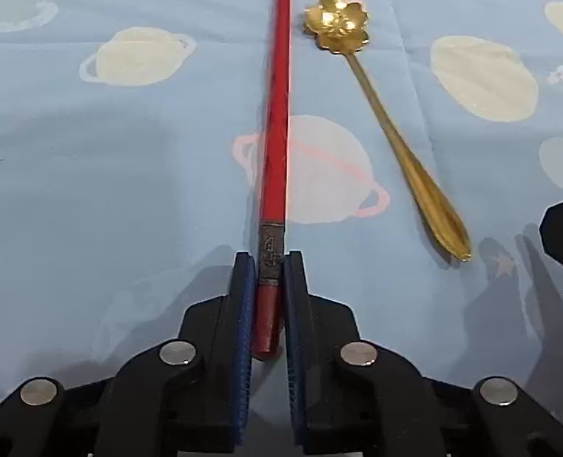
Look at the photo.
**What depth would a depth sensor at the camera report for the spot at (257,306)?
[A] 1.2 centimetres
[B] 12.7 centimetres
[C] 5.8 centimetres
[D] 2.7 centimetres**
B

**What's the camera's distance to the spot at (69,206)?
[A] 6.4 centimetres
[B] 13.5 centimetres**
B

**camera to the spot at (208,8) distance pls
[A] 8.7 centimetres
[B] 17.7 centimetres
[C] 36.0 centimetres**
B

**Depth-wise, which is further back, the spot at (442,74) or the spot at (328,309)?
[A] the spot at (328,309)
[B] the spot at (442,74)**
B

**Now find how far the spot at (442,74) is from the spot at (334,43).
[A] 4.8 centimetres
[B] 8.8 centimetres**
A

